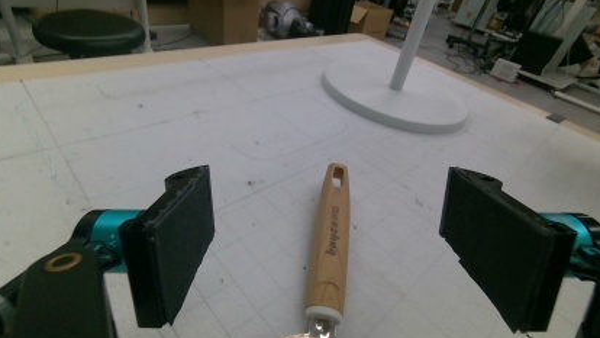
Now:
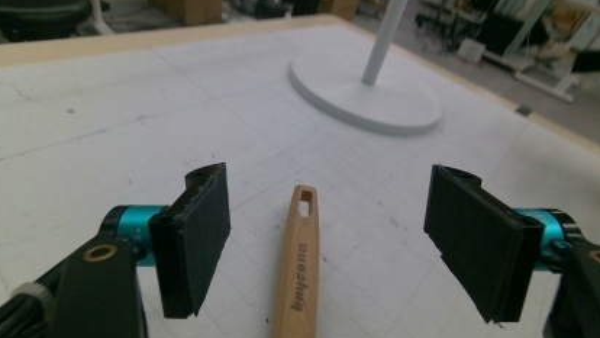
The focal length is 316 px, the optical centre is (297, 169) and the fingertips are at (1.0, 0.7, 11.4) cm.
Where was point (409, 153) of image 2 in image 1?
[434, 148]
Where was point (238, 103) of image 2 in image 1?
[277, 104]
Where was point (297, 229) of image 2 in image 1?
[331, 195]
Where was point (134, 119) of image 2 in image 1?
[190, 113]
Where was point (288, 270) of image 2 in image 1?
[323, 225]
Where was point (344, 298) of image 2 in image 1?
[372, 256]
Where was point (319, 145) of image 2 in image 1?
[350, 138]
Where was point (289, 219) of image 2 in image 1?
[323, 190]
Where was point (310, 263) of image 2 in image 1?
[342, 222]
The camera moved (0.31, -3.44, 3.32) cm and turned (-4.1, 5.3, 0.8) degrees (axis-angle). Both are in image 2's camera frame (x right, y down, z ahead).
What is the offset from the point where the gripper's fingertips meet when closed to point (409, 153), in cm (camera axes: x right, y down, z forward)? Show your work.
Same point in image 1: (434, 148)
Lens distortion: small
Corrected for the turn = (434, 148) rotated by (4.1, -5.3, -0.8) degrees = (401, 125)
Parallax in y = 125 - 153 = -28 px
Pixels from centre = 125 - 169 = -44 px
Depth = (focal length × move down - pixels from centre × move ahead) / parallax = (316 × (-3.44) - (-44) × 3.32) / (-28) = (-1087.04 - (-146.08)) / (-28) = -940.96 / (-28) = 33.6 cm
Right of the camera = (x - centre x) × depth / focal length = (409 - 297) × 33.6 / 316 = 11.9 cm
Down from the camera = (y - centre y) × depth / focal length = (153 - 169) × 33.6 / 316 = -1.7 cm
Offset = (right, down, depth) - fingertips = (11.9, -1.7, 33.6) - (1.0, 0.7, 11.4) = (10.9, -2.4, 22.2) cm
Would the fingertips close on that exact spot? no
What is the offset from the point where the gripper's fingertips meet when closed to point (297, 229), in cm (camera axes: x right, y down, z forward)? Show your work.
Same point in image 1: (331, 195)
Lens distortion: small
Corrected for the turn = (331, 195) rotated by (4.1, -5.3, -0.8) degrees = (302, 172)
Parallax in y = 172 - 229 = -57 px
Pixels from centre = 172 - 169 = 3 px
Depth = (focal length × move down - pixels from centre × move ahead) / parallax = (316 × (-3.44) - 3 × 3.32) / (-57) = (-1087.04 - 9.96) / (-57) = -1097 / (-57) = 19.2 cm
Right of the camera = (x - centre x) × depth / focal length = (297 - 297) × 19.2 / 316 = 0.0 cm
Down from the camera = (y - centre y) × depth / focal length = (229 - 169) × 19.2 / 316 = 3.6 cm
Offset = (right, down, depth) - fingertips = (0.0, 3.6, 19.2) - (1.0, 0.7, 11.4) = (-1.0, 2.9, 7.8) cm
Would the fingertips close on that exact spot? no
